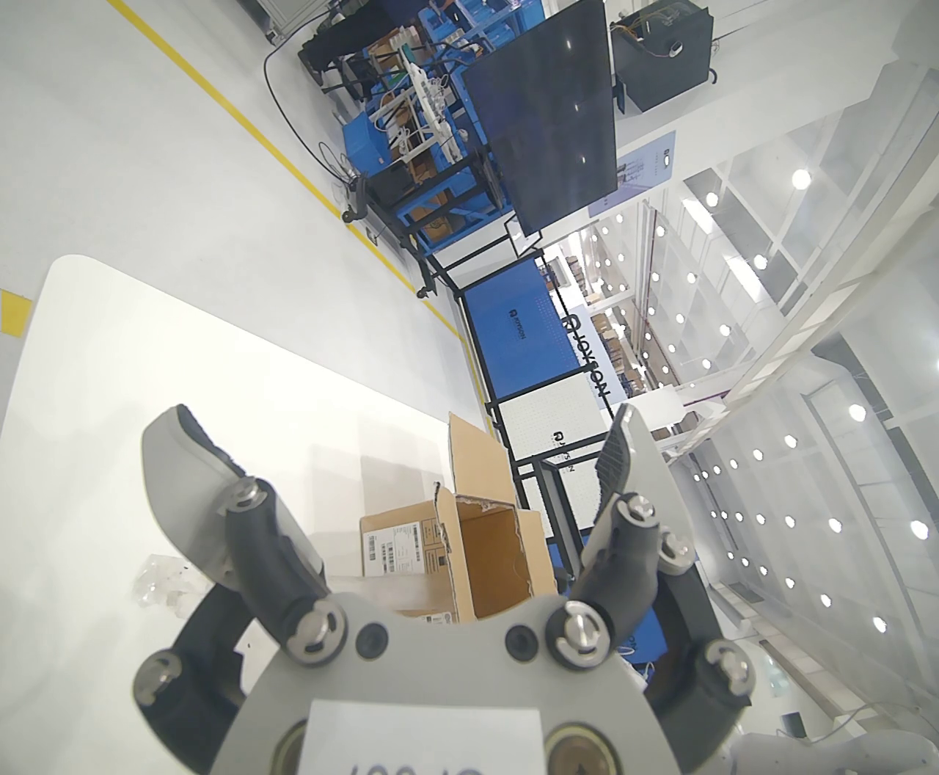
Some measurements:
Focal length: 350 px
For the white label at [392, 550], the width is 5.8 centimetres.
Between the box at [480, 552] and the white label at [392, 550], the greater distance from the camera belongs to the box.
